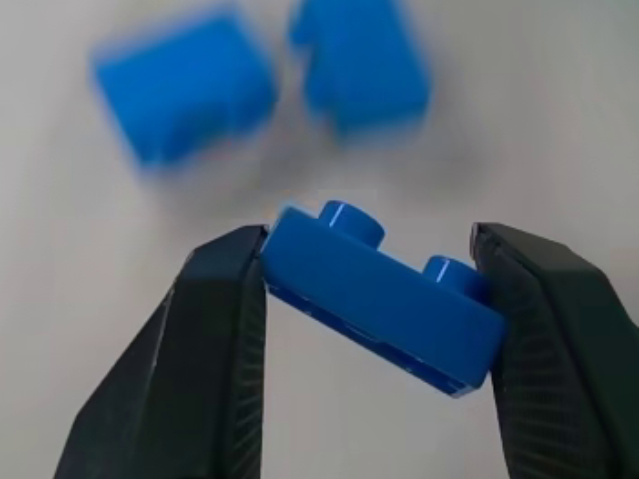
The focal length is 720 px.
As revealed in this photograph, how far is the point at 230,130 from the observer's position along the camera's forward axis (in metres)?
0.161

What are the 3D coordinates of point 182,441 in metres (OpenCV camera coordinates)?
(-0.012, 0.017, 0.063)

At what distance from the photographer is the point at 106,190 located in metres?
0.164

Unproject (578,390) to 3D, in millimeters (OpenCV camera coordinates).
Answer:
(23, 14, 65)

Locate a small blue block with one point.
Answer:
(379, 295)

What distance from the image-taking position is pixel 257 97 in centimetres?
15.5

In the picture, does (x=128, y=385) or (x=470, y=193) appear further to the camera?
(x=470, y=193)

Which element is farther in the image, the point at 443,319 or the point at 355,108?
the point at 355,108

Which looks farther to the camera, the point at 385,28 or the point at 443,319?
the point at 385,28

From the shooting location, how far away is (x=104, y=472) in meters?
0.063

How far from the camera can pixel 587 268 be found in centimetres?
7.7

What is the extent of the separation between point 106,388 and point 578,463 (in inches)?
1.73

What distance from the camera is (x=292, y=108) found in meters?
0.170

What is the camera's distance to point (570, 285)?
0.075 m

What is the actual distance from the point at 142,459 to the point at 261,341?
22mm

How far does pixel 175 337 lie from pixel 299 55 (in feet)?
0.384

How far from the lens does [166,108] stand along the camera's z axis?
0.150 m

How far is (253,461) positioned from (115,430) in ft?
0.051
